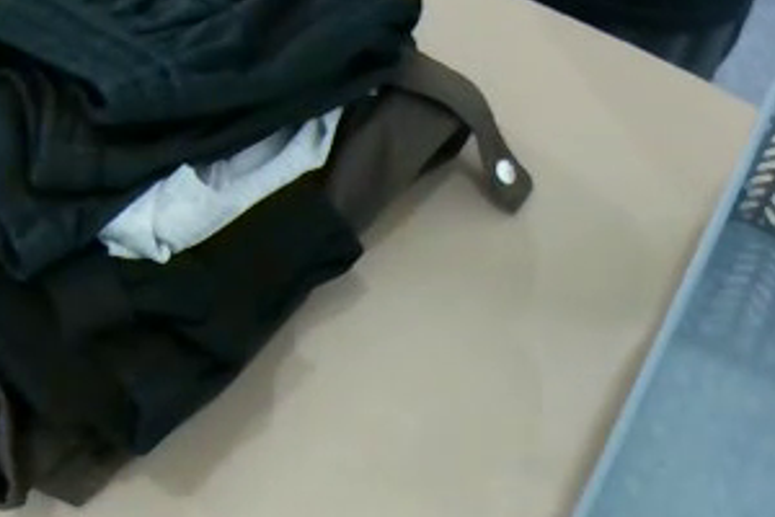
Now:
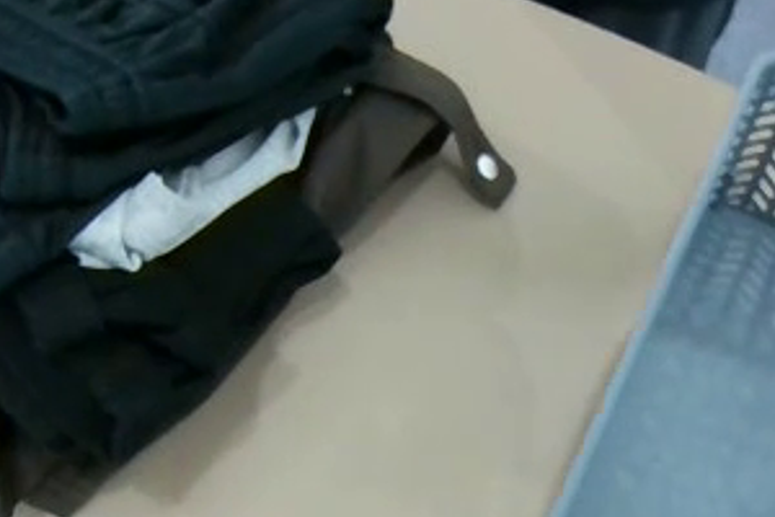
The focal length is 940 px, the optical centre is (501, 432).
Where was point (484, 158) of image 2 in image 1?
[503, 163]
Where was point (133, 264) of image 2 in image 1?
[162, 256]
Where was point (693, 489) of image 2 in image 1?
[699, 497]
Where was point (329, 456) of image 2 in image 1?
[343, 453]
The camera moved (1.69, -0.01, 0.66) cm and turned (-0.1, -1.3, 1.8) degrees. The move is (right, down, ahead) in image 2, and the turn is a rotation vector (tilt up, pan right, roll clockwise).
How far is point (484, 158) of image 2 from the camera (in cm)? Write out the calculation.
In image 1: (503, 163)
Lens distortion: small
Without the rotation = (503, 163) rotated by (0.1, 1.3, -1.8) degrees = (516, 161)
Shift in x = 516 - 484 = 32 px
Pixels from centre = 516 - 501 = 15 px
Depth = (focal length · move right - pixels from centre · move ahead) / shift = (940 · 1.69 - 15 · 0.66) / 32 = (1588.6 - 9.9) / 32 = 1578.7 / 32 = 49.3 cm
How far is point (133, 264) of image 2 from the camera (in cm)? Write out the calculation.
In image 1: (162, 256)
Lens distortion: too large to triangulate
Depth ≈ 35.2 cm
